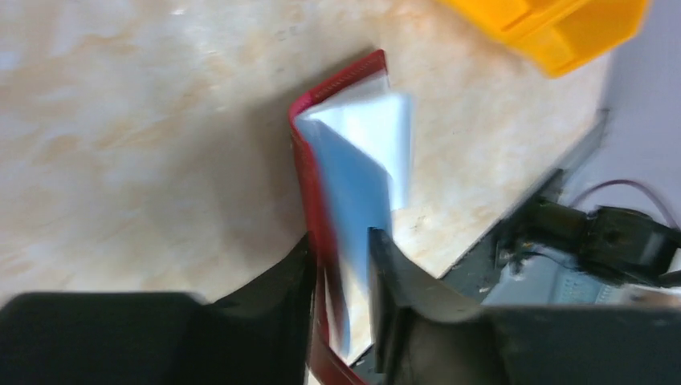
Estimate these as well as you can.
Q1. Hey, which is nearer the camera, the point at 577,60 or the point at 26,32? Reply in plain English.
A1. The point at 26,32, I think.

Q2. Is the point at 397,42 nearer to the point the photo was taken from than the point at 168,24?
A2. No

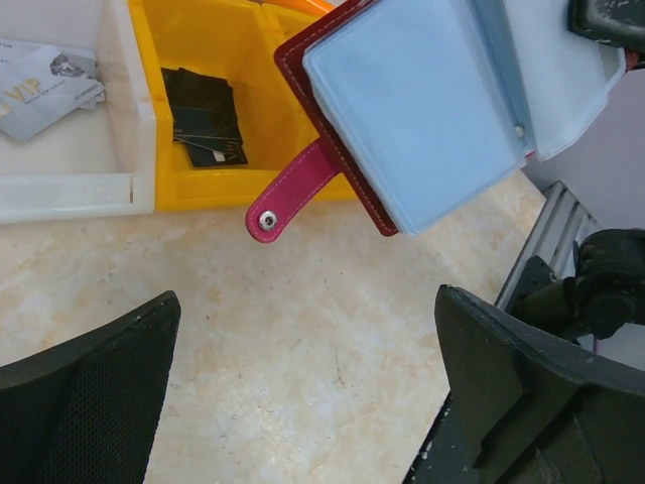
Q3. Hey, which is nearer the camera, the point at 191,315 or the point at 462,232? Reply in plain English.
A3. The point at 191,315, I think.

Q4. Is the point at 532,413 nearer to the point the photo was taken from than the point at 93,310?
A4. Yes

